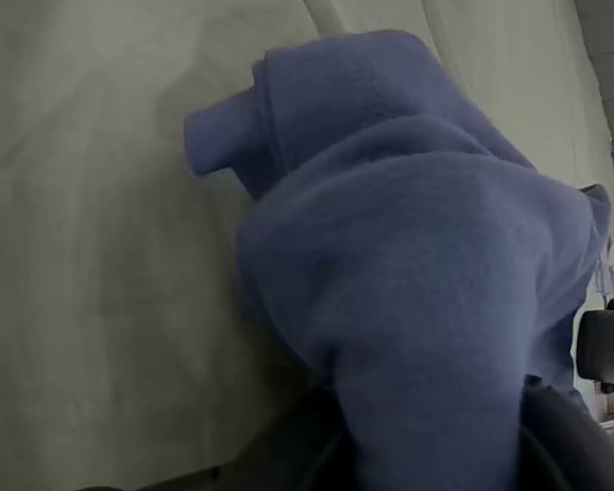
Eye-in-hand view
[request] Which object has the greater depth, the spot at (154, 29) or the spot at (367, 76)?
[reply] spot at (154, 29)
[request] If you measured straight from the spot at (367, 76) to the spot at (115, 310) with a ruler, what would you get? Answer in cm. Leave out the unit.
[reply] 9
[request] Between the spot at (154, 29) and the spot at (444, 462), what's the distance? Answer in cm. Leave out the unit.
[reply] 13
